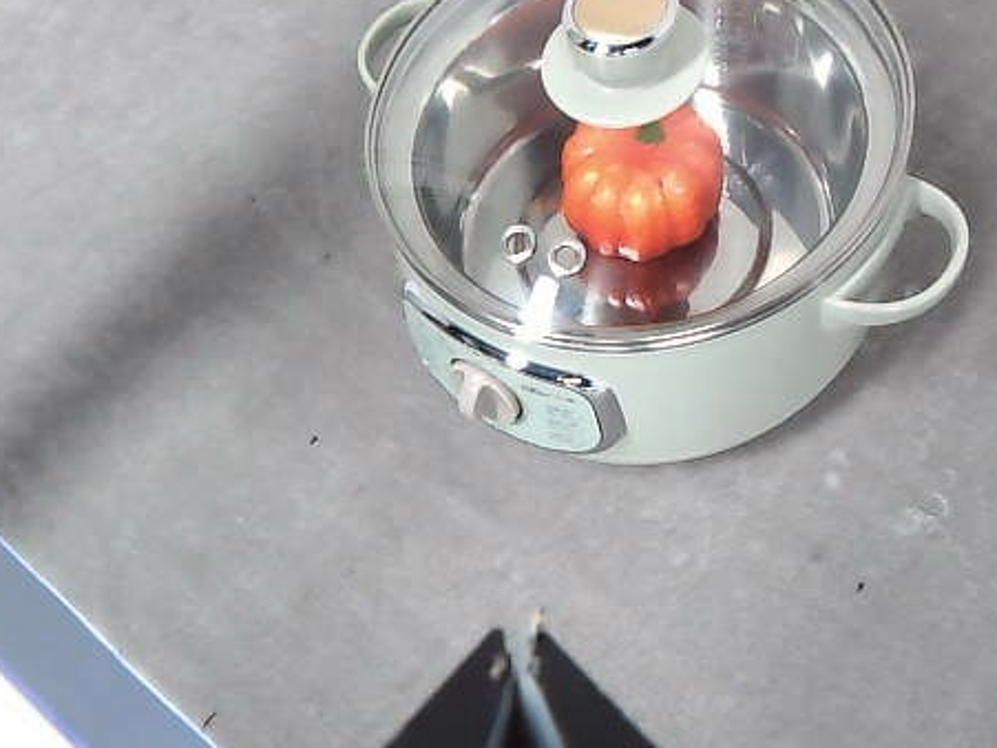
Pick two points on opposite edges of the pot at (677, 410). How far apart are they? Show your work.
Physical span: about 23.2 cm
Opposite edges: (402, 273), (914, 91)
Span in pixels = sqrt((914 - 402)^2 + (273 - 91)^2) = 543 px
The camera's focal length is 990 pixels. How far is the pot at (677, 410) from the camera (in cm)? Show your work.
Depth = focal length * physical span / span in pixels = 990 * 23.2 / 543 = 42.3 cm
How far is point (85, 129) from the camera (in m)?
0.684
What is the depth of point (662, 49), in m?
0.397
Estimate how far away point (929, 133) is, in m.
0.577
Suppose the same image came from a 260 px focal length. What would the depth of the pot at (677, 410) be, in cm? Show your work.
Depth = focal length * physical span / span in pixels = 260 * 23.2 / 543 = 11.1 cm
